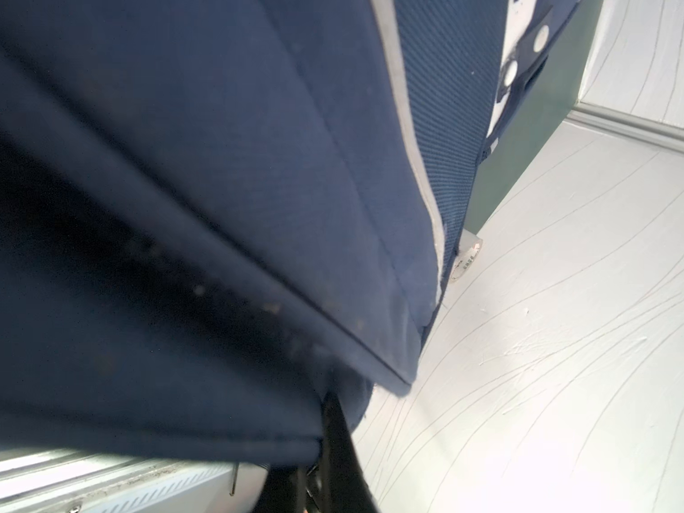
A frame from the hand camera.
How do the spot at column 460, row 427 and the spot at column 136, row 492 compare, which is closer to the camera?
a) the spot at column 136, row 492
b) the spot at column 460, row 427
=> a
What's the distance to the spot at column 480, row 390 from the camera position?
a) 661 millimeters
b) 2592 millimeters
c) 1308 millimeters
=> a
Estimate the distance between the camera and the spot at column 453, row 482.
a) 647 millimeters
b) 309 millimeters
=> a
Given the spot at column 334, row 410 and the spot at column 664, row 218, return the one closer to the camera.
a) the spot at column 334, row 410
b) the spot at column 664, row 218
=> a
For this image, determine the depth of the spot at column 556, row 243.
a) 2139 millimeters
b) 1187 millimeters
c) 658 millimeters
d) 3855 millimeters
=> c
